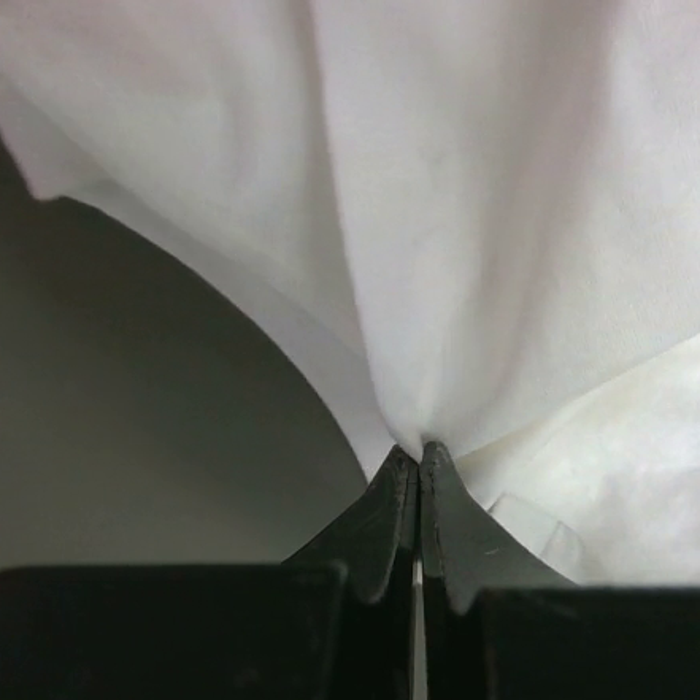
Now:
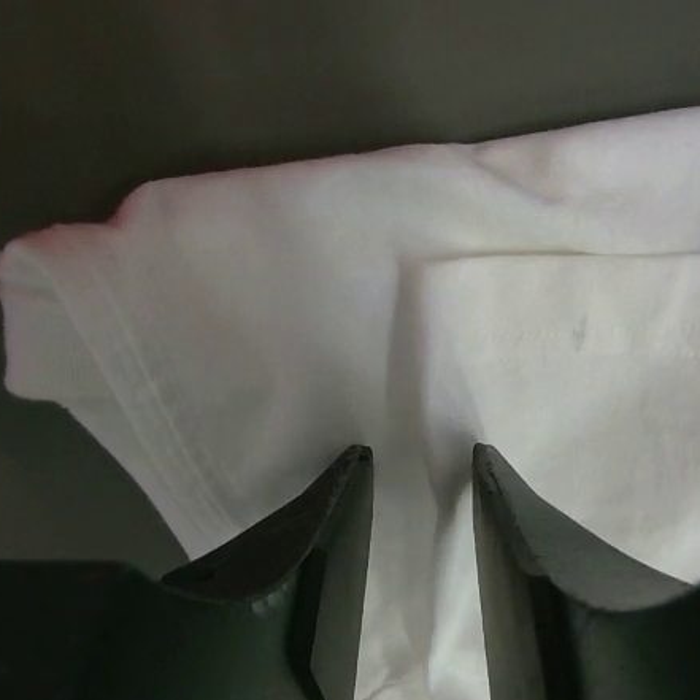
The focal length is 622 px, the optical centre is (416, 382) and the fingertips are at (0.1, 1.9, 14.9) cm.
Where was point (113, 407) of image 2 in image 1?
[119, 190]
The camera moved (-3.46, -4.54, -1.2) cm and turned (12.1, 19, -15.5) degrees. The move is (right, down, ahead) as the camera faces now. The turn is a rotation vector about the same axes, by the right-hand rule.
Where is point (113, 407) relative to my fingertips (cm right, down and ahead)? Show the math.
Match in image 1: (119, 190)
Lens distortion: small
With the camera's turn undone = (119, 190) rotated by (-12.1, -19, 15.5) degrees = (-98, 185)
Parallax in y = 185 - 407 = -222 px
Pixels from centre = 185 - 382 = -197 px
Depth = (focal length · move down - pixels from centre · move ahead) / parallax = (622 · (-4.54) - (-197) · (-1.2)) / (-222) = (-2823.88 - 236.4) / (-222) = -3060.28 / (-222) = 13.8 cm
Right of the camera = (x - centre x) · depth / focal length = (113 - 416) · 13.8 / 622 = -6.7 cm
Down from the camera = (y - centre y) · depth / focal length = (407 - 382) · 13.8 / 622 = 0.6 cm
Offset = (right, down, depth) - fingertips = (-6.7, 0.6, 13.8) - (0.1, 1.9, 14.9) = (-6.8, -1.3, -1.1) cm
Is that point where the fingertips would close? no
